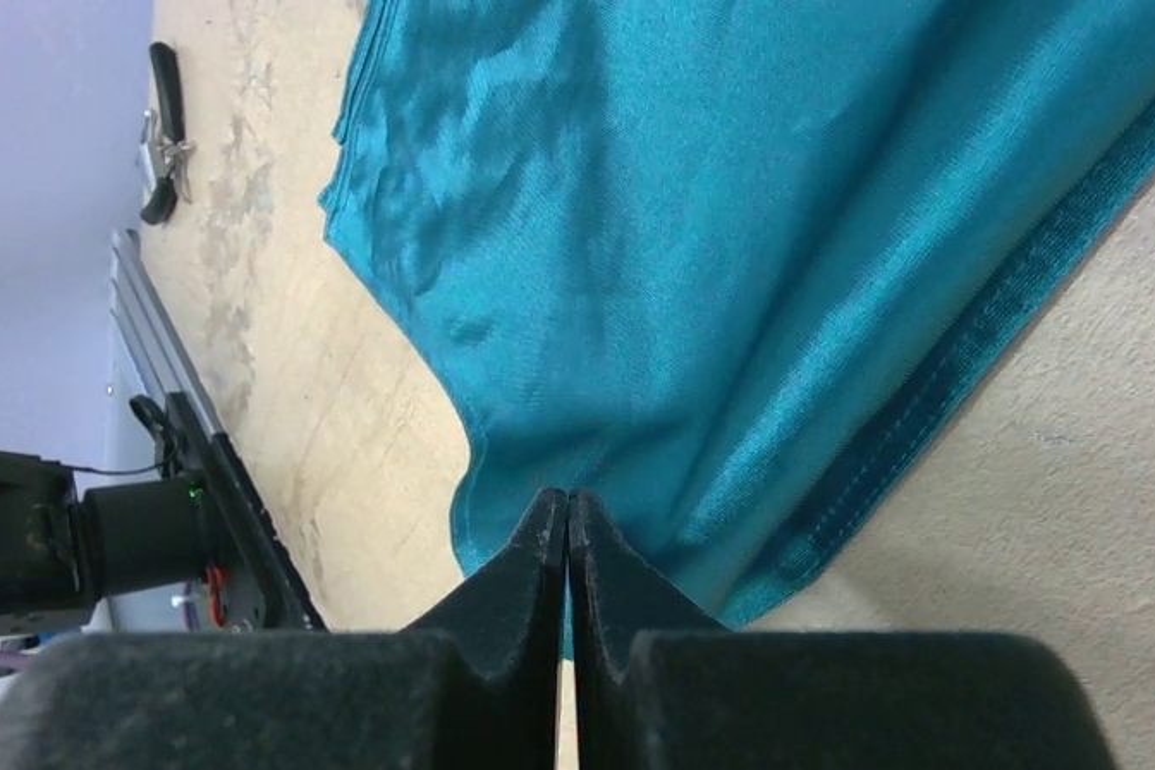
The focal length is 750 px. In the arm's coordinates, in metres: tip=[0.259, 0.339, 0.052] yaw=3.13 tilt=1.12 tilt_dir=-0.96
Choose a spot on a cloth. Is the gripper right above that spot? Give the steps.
Cloth: at (714, 219)
Spot straight below the gripper: (664, 486)
Gap right in the picture ≈ 0.012 m
Gap up in the picture ≈ 0.057 m
Picture right, in the arm's axes = (cos(yaw), sin(yaw)) = (cos(3.13), sin(3.13)) = (-1.000, 0.012)
Picture up, in the arm's axes = (-sin(yaw), cos(yaw)) = (-0.012, -1.000)
Move = gap right × picture right + gap up × picture up = 0.012 × (-1.000, 0.012) + 0.057 × (-0.012, -1.000) = (-0.013, -0.057) m
Goal = tip + move = (0.259, 0.339) + (-0.013, -0.057) = (0.246, 0.282) m
Distance to move = √((-0.013)² + (-0.057)²) = 0.058 m
Lined up (within 0.02 m)? 0.058 ≥ 0.02, so no
